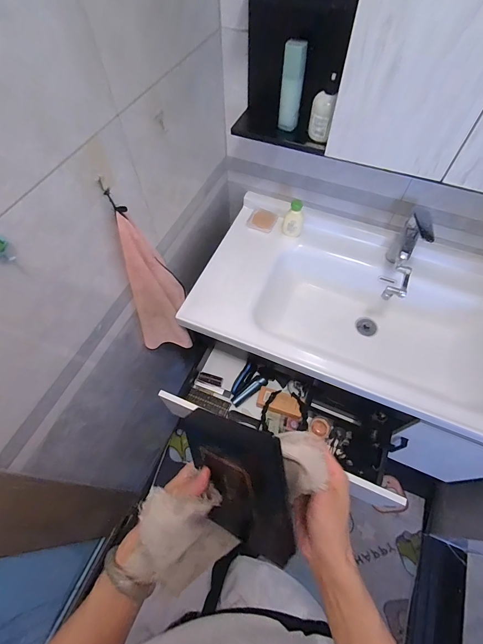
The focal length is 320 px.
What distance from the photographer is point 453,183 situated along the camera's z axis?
65.6 cm

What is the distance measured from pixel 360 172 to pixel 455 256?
1.201ft

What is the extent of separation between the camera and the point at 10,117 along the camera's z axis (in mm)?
385

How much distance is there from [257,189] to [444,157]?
55.4cm

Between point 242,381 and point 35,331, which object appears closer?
point 35,331

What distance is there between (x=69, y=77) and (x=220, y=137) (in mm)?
525

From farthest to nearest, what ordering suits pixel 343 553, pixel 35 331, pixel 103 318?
1. pixel 103 318
2. pixel 35 331
3. pixel 343 553

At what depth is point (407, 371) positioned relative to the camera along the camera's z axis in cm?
98.7

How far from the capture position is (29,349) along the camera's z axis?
537 mm

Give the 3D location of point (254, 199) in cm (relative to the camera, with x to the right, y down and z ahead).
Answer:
(4.4, -40.7, 105.5)

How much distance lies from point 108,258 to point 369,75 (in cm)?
58.9

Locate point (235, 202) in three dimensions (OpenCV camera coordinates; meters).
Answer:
(-0.021, -0.403, 1.075)

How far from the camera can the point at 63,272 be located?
54.8cm

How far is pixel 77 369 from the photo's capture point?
66.8 cm

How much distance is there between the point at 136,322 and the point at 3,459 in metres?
0.39

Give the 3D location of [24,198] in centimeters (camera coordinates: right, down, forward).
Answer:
(-29.9, -16.9, 43.7)

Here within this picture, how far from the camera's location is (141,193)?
66.0cm

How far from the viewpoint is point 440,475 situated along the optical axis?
1081 millimetres

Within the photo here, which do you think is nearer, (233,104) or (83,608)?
(83,608)

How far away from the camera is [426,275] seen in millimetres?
961

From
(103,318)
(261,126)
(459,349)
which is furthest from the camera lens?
(459,349)

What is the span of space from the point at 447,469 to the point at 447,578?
1.811 ft

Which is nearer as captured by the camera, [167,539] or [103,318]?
[167,539]
